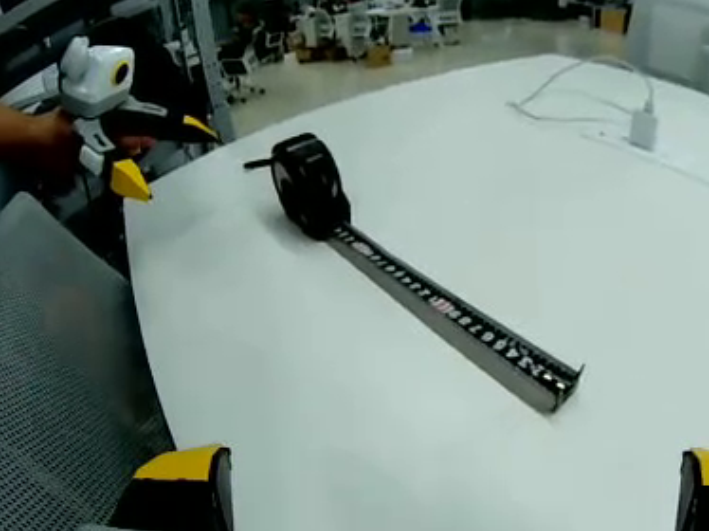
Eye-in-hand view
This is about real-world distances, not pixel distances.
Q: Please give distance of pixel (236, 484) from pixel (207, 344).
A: 4.5 inches.
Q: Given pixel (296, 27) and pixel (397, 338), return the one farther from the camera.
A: Pixel (296, 27).
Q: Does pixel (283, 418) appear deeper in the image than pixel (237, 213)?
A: No.
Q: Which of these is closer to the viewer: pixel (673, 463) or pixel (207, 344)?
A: Pixel (673, 463).
